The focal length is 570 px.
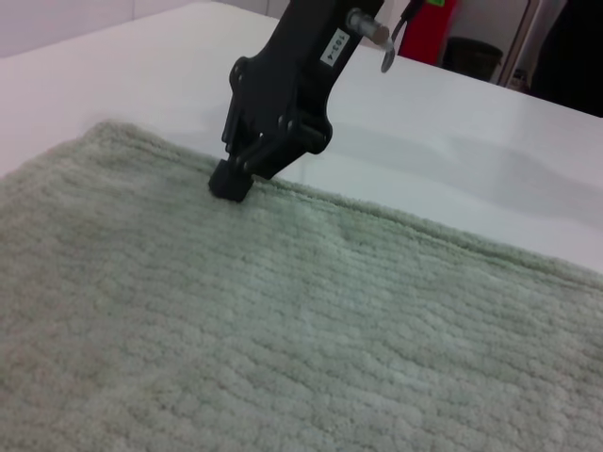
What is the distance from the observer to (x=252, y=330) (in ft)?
0.80

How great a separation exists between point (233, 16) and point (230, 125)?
0.41 m

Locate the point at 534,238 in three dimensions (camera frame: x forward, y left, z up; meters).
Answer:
(0.365, -0.151, -0.006)

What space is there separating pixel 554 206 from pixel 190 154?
0.26 metres

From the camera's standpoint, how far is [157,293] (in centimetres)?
25.1

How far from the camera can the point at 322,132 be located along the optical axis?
0.32m

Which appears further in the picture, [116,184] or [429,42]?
[429,42]

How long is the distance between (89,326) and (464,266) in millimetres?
193

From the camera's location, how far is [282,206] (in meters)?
0.33

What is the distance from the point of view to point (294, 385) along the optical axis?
22.2cm

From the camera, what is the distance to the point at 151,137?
0.37 meters

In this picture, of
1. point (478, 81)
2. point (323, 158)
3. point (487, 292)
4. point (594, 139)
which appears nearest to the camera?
point (487, 292)

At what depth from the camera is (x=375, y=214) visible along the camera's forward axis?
33.8cm

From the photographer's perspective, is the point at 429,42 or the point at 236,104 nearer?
the point at 236,104

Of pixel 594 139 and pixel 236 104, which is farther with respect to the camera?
pixel 594 139

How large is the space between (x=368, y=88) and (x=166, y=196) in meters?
0.31

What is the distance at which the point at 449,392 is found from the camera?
23.5cm

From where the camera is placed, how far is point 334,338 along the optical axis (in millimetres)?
248

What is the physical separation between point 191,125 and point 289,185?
4.13 inches

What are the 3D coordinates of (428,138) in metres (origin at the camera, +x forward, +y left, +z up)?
(0.477, -0.110, 0.074)

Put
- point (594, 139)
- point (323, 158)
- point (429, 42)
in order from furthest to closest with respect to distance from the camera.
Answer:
point (429, 42) → point (594, 139) → point (323, 158)

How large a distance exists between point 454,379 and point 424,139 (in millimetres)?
271

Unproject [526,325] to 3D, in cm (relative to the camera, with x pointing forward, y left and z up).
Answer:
(28.0, -11.2, -4.7)
